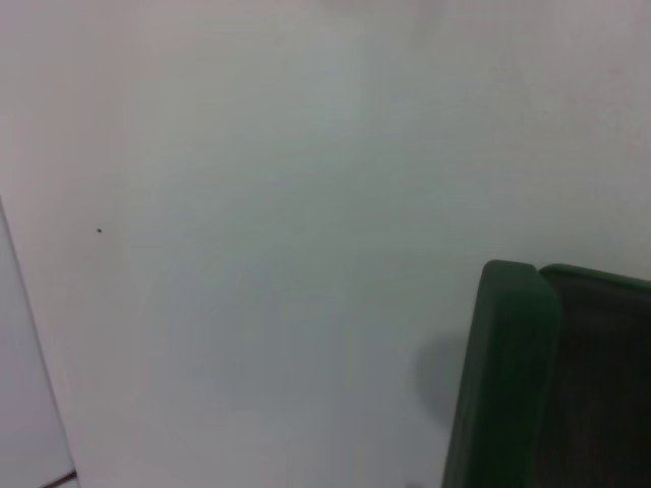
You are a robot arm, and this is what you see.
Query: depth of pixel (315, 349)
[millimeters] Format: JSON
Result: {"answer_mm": 289}
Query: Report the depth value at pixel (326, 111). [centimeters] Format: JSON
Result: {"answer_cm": 28}
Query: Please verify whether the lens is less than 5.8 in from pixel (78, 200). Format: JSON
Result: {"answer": false}
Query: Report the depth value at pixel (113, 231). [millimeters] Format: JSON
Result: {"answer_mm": 341}
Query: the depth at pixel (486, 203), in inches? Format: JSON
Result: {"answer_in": 10}
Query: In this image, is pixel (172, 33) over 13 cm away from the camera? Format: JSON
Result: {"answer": true}
